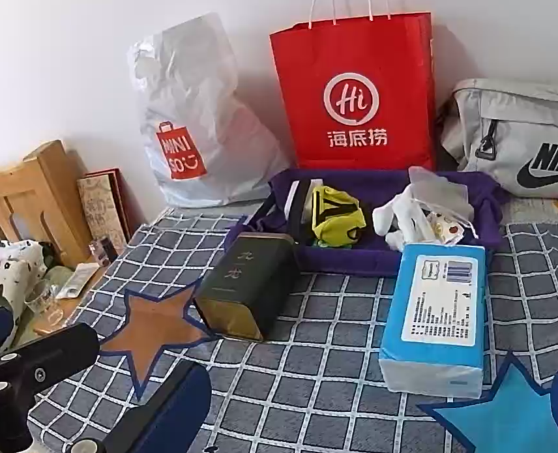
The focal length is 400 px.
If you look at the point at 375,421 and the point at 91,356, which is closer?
the point at 91,356

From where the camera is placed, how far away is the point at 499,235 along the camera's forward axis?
1.424ft

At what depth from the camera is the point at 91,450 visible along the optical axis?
0.073 metres

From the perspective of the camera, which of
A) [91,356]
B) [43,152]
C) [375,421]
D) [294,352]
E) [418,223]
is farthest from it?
[43,152]

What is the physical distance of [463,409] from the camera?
29.8 centimetres

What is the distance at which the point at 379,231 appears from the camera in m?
0.507

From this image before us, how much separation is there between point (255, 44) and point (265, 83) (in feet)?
0.263

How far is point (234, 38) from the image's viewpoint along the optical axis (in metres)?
0.711

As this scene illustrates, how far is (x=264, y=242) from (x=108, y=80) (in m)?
0.672

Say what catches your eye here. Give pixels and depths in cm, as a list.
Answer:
- blue tissue pack (436, 315): 33.0 cm

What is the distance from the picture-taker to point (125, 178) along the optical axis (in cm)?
102.3

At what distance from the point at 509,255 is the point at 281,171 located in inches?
15.64

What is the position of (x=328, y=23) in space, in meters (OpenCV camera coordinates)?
(0.066, -0.344, 0.616)

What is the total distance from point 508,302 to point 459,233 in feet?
0.369

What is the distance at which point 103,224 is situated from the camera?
3.482 feet

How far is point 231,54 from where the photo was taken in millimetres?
601

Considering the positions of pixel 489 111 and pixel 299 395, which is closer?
pixel 299 395

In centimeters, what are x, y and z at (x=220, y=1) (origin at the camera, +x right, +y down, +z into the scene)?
(-13.6, -42.3, 68.0)
